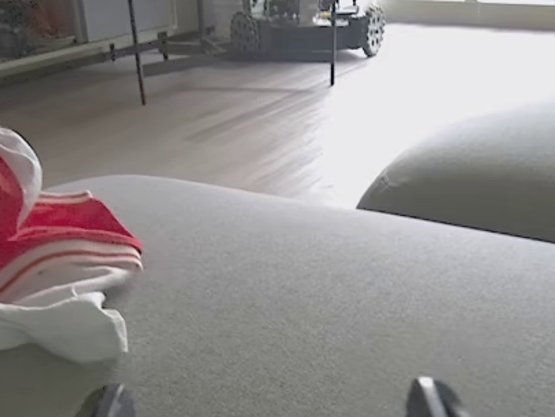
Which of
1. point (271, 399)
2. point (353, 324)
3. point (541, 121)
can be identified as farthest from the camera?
point (541, 121)

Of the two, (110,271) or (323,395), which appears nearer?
(323,395)

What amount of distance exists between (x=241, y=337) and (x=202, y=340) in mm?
19

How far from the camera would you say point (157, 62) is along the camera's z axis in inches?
116.12

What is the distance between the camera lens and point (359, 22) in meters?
2.840

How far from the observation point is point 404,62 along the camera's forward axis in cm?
274.7

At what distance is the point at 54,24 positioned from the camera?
256.2cm

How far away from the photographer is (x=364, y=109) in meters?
2.180

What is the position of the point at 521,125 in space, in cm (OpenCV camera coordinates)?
(25.1, -8.3, 72.5)

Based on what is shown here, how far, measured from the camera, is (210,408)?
0.283m

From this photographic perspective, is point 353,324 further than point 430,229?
No

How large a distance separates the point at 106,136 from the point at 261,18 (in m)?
1.144

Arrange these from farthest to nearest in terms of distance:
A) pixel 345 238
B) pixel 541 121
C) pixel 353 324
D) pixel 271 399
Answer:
pixel 541 121, pixel 345 238, pixel 353 324, pixel 271 399

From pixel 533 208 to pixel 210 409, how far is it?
43.1 cm

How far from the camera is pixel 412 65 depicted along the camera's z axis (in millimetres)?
2696

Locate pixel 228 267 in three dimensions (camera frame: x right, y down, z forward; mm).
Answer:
(-29, 35, 405)

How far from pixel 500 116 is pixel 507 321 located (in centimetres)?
48.4

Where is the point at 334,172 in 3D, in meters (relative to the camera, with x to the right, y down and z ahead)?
(0.140, -0.084, 1.695)

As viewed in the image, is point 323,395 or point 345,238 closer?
point 323,395

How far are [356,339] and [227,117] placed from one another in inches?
74.41

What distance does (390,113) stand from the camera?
84.26 inches

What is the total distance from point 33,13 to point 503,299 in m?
2.492

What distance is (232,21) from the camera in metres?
3.003
